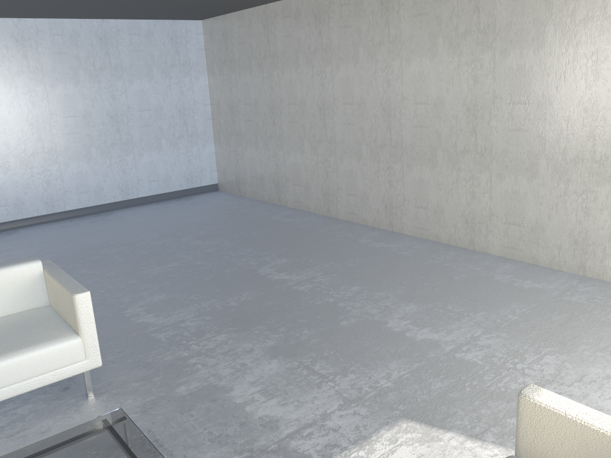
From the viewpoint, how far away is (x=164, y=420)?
110 inches

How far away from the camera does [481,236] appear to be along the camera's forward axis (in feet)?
16.5

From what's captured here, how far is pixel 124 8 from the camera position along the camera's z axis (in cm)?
637

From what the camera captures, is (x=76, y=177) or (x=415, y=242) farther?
(x=76, y=177)

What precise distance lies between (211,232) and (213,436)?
3.79 meters

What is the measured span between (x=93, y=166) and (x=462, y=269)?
512 centimetres

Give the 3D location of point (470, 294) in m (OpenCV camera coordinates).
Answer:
(1.21, 0.48, 4.13)

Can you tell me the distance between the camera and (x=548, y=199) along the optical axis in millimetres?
4452

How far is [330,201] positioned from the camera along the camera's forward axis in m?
6.59

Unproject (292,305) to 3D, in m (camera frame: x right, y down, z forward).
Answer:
(-0.09, 0.56, 4.11)

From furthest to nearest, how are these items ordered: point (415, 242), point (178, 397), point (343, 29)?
1. point (343, 29)
2. point (415, 242)
3. point (178, 397)

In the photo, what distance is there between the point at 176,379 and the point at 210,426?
538 millimetres

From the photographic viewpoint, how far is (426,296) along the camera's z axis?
163 inches

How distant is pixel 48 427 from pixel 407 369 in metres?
1.89

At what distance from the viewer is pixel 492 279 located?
4395 mm

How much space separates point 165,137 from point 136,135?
0.43 m

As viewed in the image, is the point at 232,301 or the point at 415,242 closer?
the point at 232,301

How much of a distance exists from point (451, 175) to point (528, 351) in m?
2.24

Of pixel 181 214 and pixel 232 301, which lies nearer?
pixel 232 301

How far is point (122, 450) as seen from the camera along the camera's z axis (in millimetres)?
2270

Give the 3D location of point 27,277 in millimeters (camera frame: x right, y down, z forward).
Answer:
(-1635, 284, 3276)

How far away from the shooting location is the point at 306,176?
686 cm

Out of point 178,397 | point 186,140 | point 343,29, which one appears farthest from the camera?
point 186,140
